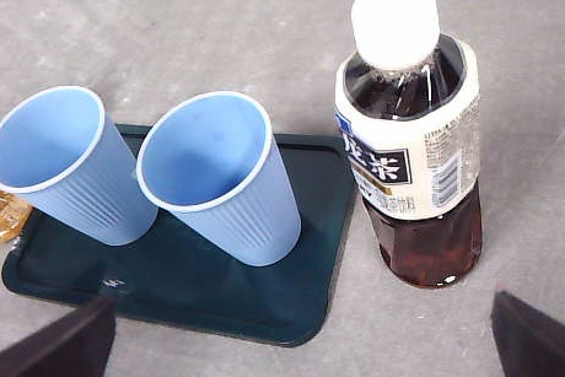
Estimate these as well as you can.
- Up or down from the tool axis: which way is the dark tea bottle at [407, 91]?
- Up
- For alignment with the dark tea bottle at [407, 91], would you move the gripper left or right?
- Right
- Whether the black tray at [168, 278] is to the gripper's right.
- No
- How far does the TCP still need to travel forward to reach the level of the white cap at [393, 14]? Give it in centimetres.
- Approximately 10.7 cm
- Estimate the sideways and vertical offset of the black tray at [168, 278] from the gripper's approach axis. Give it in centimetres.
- 9.8 cm to the left, 14.1 cm down
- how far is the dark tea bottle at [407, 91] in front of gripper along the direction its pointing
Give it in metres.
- Approximately 0.106 m
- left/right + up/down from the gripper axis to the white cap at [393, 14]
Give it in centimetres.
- 3.2 cm to the right, 5.5 cm up
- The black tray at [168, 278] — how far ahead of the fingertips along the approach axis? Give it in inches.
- Approximately 9.6 in
